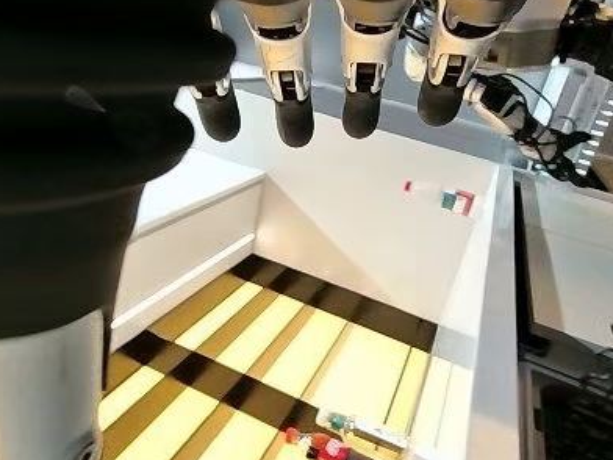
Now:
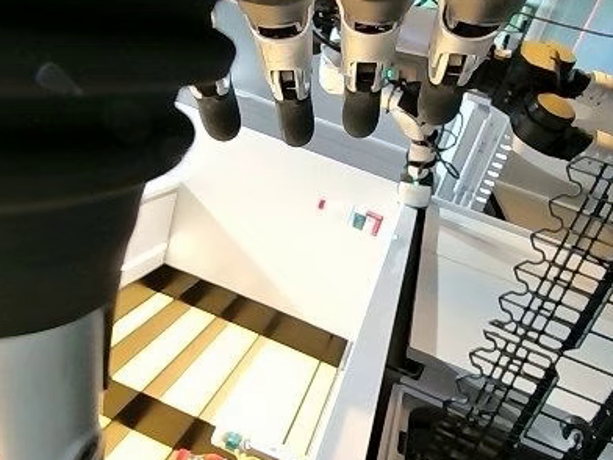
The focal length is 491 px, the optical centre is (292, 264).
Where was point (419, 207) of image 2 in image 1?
[515, 182]
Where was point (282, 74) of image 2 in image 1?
on the gripper
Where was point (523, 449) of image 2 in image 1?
out of view
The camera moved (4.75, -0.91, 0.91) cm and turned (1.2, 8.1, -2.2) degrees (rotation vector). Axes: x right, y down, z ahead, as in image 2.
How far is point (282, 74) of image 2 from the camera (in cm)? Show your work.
Match in image 1: it moves with the camera, so can't triangulate
Depth by eye ≈ 16.9 cm
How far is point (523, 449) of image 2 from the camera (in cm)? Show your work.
Match in image 1: out of view, so can't triangulate
Depth by eye ≈ 46.4 cm
